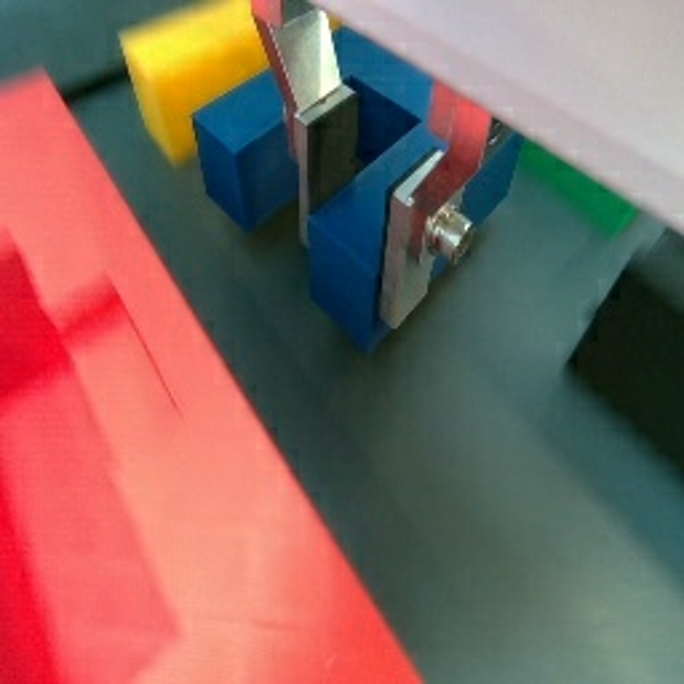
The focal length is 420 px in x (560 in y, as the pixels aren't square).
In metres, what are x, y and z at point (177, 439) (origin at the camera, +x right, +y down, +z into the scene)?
(-0.035, 0.016, 0.094)

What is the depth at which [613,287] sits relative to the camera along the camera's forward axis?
0.468 ft

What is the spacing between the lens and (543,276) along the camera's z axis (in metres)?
0.19

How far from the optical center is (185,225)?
0.673 ft

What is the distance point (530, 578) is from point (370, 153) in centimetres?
15.7

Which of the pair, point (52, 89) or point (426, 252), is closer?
point (426, 252)

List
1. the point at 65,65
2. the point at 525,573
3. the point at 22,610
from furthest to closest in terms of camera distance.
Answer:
the point at 65,65 > the point at 525,573 > the point at 22,610

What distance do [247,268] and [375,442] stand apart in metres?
0.09

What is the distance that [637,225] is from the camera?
0.21 m

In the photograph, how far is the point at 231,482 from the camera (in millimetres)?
89

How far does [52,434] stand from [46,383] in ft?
0.06

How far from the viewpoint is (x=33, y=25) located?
0.23 m

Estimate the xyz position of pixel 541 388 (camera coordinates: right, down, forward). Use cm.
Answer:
(8.3, 1.3, 16.6)

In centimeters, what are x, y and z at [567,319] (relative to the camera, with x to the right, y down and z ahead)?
(10.3, -0.8, 18.3)

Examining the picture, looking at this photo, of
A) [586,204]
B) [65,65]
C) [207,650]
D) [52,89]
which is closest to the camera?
[207,650]

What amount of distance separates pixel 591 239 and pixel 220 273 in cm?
18.2

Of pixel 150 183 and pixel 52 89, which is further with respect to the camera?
pixel 150 183

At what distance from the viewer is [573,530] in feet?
0.46

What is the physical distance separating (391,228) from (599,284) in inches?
5.04

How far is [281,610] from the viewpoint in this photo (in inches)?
3.08

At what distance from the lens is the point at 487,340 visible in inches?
6.95

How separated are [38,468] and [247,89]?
14.5 centimetres

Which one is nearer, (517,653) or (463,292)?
(517,653)
